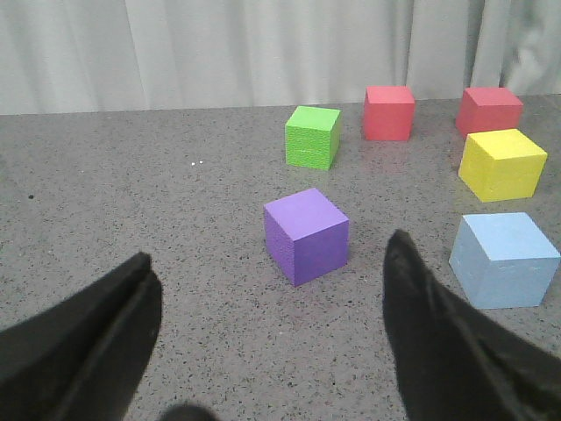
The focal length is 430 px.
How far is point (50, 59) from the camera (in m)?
0.693
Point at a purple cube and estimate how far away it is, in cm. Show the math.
Location: (307, 228)
Opposite edges: (291, 195), (324, 273)
Apparent span = √((324 - 291)² + (273 - 195)²) = 85 px
Real span ≈ 8.2 cm
Depth = focal length × real span / apparent span = 430 × 8.2 / 85 = 41.5 cm
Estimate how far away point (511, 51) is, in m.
0.716
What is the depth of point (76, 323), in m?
0.075
